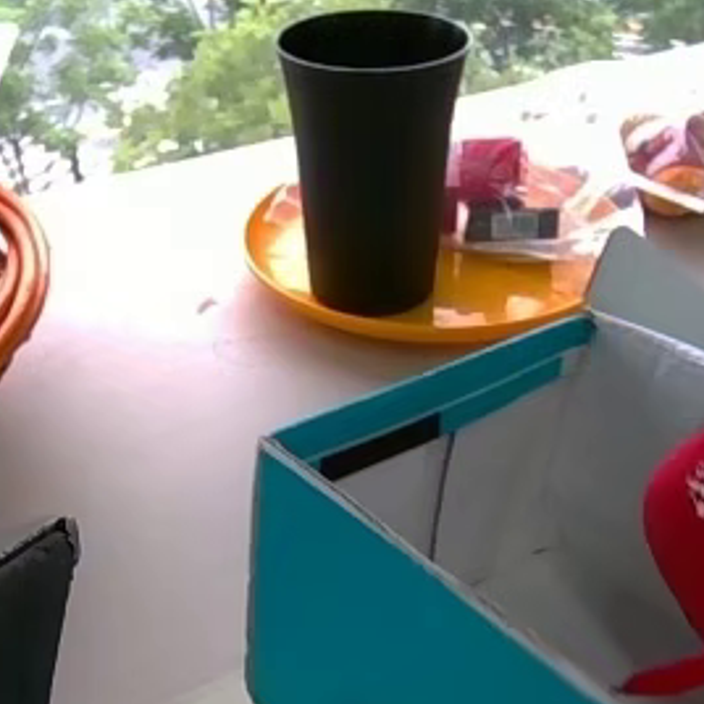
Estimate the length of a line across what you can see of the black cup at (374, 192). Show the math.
Actual size ≈ 13.3 cm
Edges: (374, 11), (374, 313)
Size in pixels = 313 - 11 = 302 px
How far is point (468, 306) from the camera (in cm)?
47.7
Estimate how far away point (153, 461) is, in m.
0.400
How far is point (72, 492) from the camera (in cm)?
38.5
